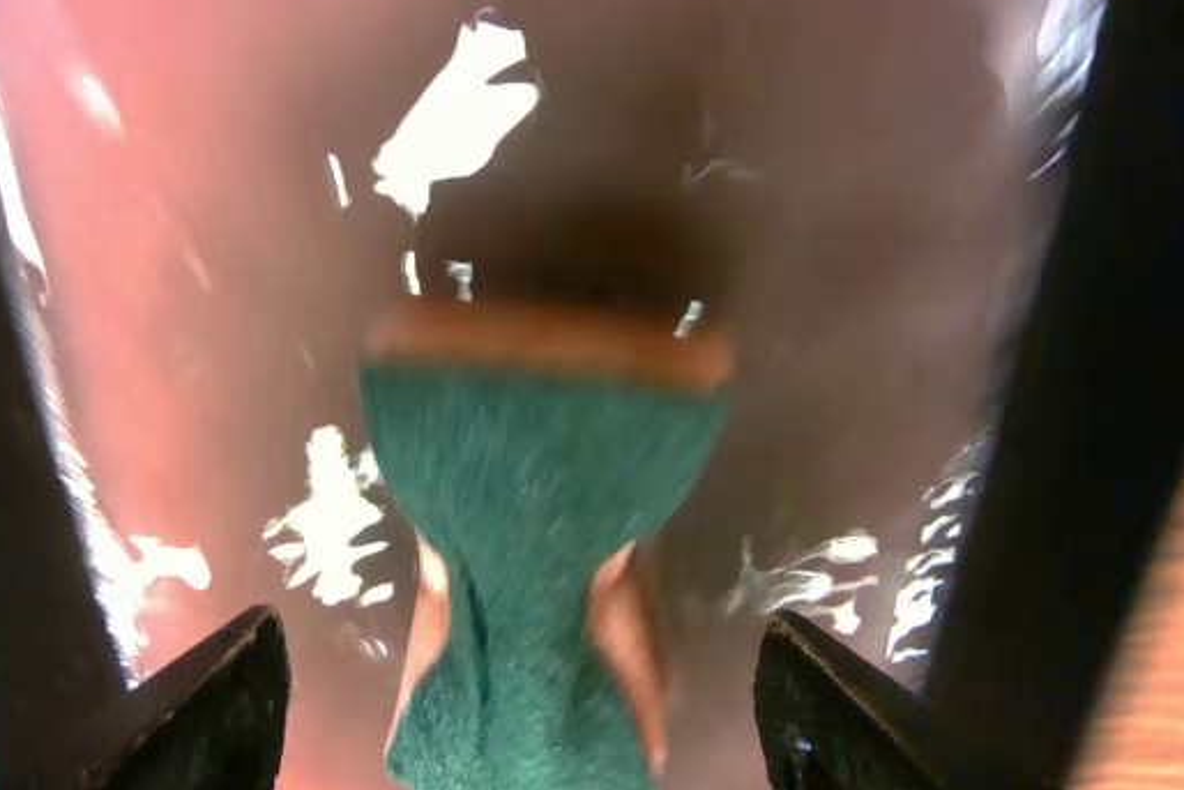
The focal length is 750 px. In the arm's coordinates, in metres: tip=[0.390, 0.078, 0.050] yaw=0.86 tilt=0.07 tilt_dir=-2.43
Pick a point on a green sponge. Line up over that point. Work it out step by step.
Green sponge: pixel (542, 466)
Where the gripper would land: (527, 553)
Gap right in the image: about 0.002 m
Gap up in the image: about 0.015 m
Image right, in the arm's axes = (cos(yaw), sin(yaw)) = (cos(0.86), sin(0.86)) = (0.652, 0.758)
Image up, in the arm's axes = (-sin(yaw), cos(yaw)) = (-0.758, 0.652)
Move = gap right * image right + gap up * image up = 0.002 * (0.652, 0.758) + 0.015 * (-0.758, 0.652) = (-0.010, 0.011) m
New position = tip + move = (0.390, 0.078) + (-0.010, 0.011) = (0.380, 0.089) m
Distance to move = sqrt((-0.010)^2 + 0.011^2) = 0.015 m
Lined up before moving (within 0.02 m)? 0.015 < 0.02, so yes
